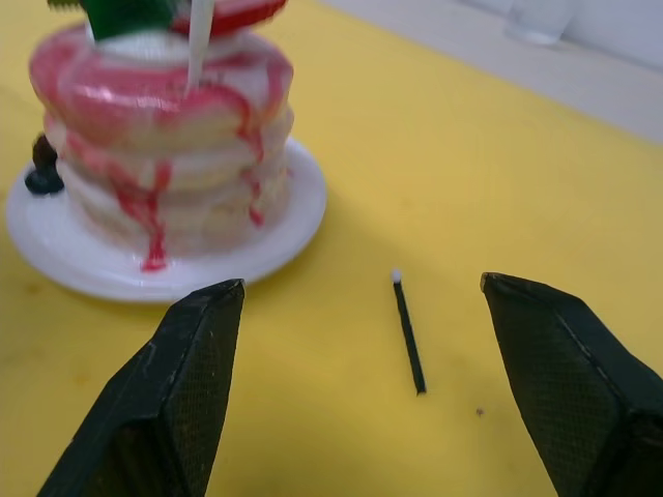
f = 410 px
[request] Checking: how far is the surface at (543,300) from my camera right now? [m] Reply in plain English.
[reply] The surface at (543,300) sits 0.078m from the camera.
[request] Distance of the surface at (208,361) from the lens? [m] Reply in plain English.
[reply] The surface at (208,361) appears at a camera distance of 0.075m.
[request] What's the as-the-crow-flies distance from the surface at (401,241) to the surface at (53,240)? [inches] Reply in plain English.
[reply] The Euclidean distance from the surface at (401,241) to the surface at (53,240) measures 5.0in.
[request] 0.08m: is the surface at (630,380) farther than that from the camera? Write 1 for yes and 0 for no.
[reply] 0
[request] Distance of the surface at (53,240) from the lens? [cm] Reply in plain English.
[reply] From the viewpoint of this photo, the surface at (53,240) is 13.9cm away.
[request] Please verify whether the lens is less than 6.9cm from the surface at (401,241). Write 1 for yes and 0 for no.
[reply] 0
